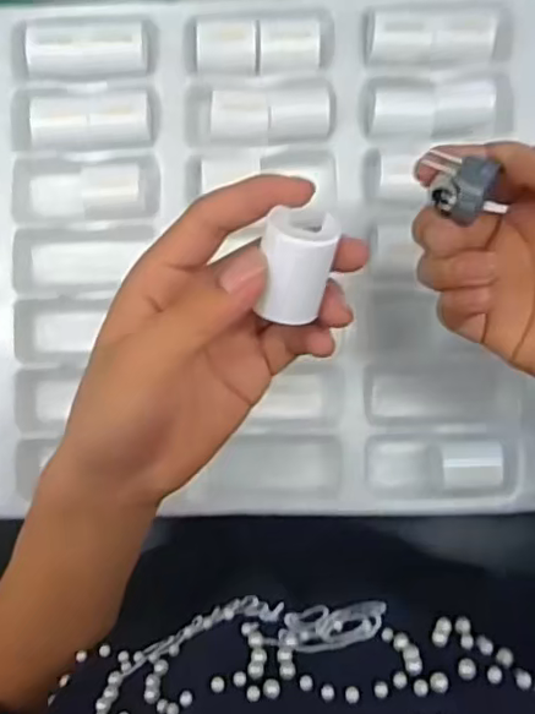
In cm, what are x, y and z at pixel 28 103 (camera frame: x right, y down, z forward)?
(-14.8, -15.7, 42.9)

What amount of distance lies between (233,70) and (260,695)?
353 mm

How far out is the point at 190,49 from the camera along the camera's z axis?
1.433ft

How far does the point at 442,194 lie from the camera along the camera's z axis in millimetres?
300

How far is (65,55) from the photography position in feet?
1.399

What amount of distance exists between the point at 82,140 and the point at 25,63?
0.206ft

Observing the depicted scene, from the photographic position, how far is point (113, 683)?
14.06 inches

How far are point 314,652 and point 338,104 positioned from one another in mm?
318

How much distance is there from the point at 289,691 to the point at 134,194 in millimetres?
291

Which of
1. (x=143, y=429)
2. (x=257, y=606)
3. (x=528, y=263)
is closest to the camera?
(x=143, y=429)

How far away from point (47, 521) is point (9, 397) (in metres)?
0.123

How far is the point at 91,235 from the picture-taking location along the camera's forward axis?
0.430m

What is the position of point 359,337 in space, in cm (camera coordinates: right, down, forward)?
(5.6, -1.2, 44.5)

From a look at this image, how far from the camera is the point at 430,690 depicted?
0.316 metres

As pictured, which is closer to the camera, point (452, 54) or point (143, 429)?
point (143, 429)

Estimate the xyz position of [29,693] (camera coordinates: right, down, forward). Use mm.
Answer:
(-133, 189, 380)

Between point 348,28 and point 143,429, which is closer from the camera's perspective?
point 143,429

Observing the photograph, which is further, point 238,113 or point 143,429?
point 238,113

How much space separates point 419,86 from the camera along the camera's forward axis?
1.412 ft

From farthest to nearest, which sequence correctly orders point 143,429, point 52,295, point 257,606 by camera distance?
1. point 52,295
2. point 257,606
3. point 143,429

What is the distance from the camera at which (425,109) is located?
43.2 cm

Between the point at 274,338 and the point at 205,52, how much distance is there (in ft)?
0.714

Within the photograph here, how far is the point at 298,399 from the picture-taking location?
0.456m
